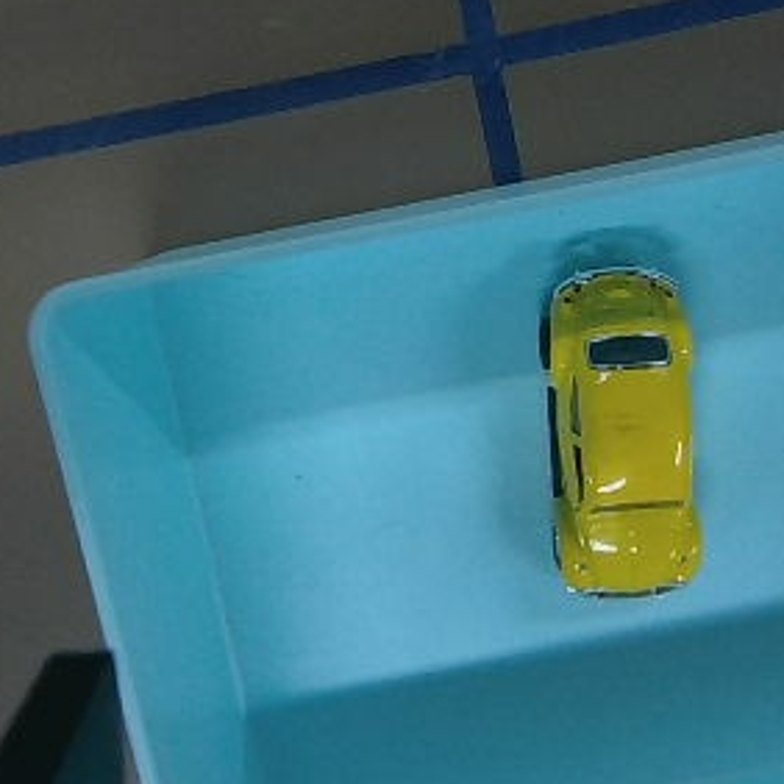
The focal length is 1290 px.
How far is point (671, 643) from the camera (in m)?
0.45
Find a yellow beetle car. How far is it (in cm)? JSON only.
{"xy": [615, 340], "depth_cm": 40.6}
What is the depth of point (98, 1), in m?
0.43
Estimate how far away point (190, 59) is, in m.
0.43
